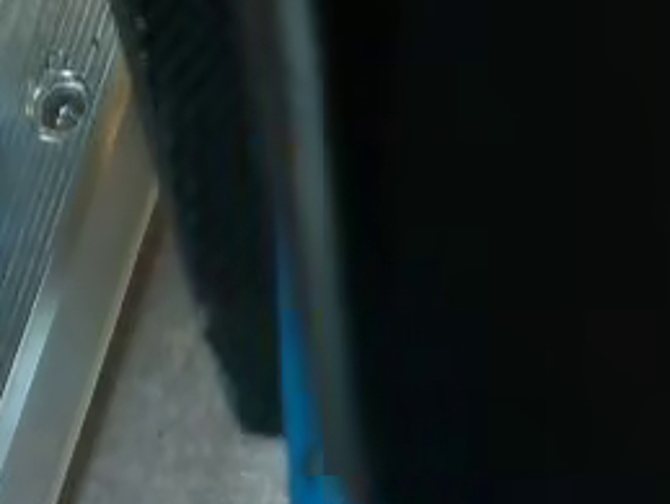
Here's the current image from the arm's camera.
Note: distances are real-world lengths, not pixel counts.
Query: Report the point-to-point distance between the spot at (218, 469) and the spot at (34, 9).
Result: roughly 13.6 centimetres
Query: In this picture, how far from the camera is the spot at (27, 432)?
Result: roughly 41.2 centimetres
Query: need distance the spot at (115, 81) to the spot at (50, 29)
Result: roughly 2.6 centimetres
Query: please estimate depth for the spot at (91, 174)
Result: roughly 41.8 centimetres
Query: what's the real distance the spot at (27, 432) to the spot at (27, 357)
Result: roughly 2.0 centimetres
Query: How far away does the spot at (50, 29) sit from the point where this was shot?
Result: roughly 43.0 centimetres
Query: Where along the depth axis is the spot at (27, 357), counting from the camera?
Result: roughly 41.1 centimetres
